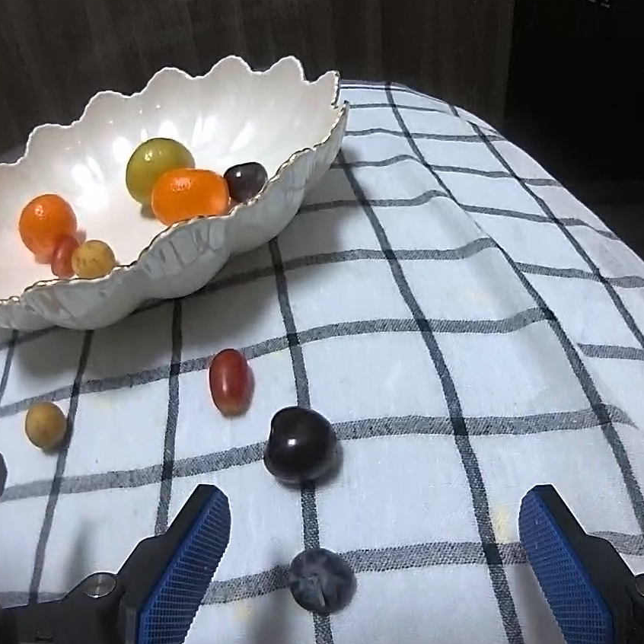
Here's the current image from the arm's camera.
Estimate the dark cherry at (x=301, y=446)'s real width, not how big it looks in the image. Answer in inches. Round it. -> It's about 1 in across.
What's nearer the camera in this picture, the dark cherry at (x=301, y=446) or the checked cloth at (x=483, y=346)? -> The dark cherry is in front.
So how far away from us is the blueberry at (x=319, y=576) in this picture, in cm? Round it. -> Approximately 14 cm.
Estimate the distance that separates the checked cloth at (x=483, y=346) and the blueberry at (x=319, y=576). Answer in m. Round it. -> Around 0.12 m, point to point.
